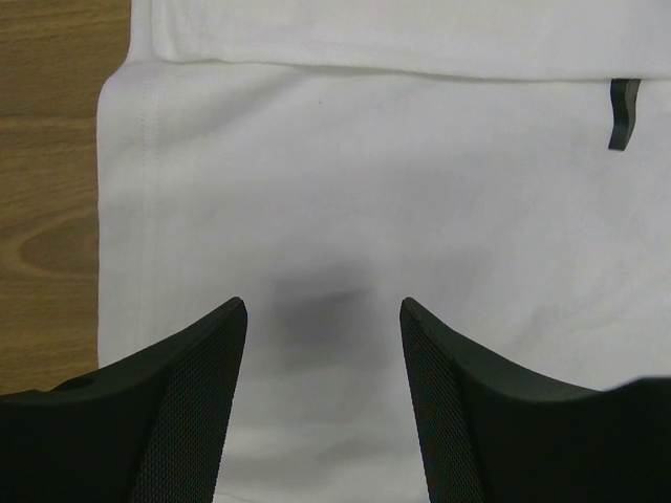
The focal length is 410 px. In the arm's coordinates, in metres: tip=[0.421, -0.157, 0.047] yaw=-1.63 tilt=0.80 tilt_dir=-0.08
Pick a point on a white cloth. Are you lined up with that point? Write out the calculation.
White cloth: pixel (318, 193)
Spot straight below the gripper: (322, 295)
Error right in the image ~ -0.002 m
Error up in the image ~ 0.043 m
Image right, in the arm's axes = (cos(yaw), sin(yaw)) = (cos(-1.63), sin(-1.63)) = (-0.059, -0.998)
Image up, in the arm's axes = (-sin(yaw), cos(yaw)) = (0.998, -0.059)
Move = error right * image right + error up * image up = -0.002 * (-0.059, -0.998) + 0.043 * (0.998, -0.059) = (0.043, -0.001) m
Goal = tip + move = (0.421, -0.157) + (0.043, -0.001) = (0.464, -0.158) m
Distance to move = sqrt(0.043**2 + (-0.001)**2) = 0.043 m
Lined up (within 0.02 m)? 0.043 >= 0.02, so no
